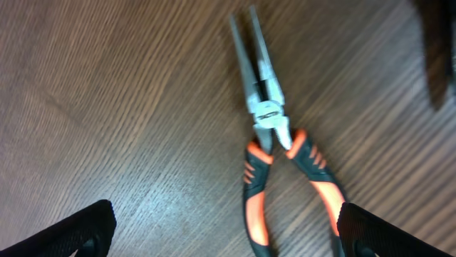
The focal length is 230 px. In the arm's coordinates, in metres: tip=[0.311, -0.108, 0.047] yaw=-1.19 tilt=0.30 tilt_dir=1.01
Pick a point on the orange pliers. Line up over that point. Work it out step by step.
Orange pliers: pixel (265, 99)
Where the gripper would land: (242, 163)
Error right in the image ≈ 0.014 m
Error up in the image ≈ 0.044 m
Image right, in the arm's axes = (cos(yaw), sin(yaw)) = (cos(-1.19), sin(-1.19)) = (0.372, -0.928)
Image up, in the arm's axes = (-sin(yaw), cos(yaw)) = (0.928, 0.372)
Move = error right * image right + error up * image up = 0.014 * (0.372, -0.928) + 0.044 * (0.928, 0.372) = (0.046, 0.003) m
Goal = tip + move = (0.311, -0.108) + (0.046, 0.003) = (0.357, -0.105) m
Distance to move = sqrt(0.046^2 + 0.003^2) = 0.046 m
Lined up already (within 0.02 m)? 0.046 >= 0.02, so no
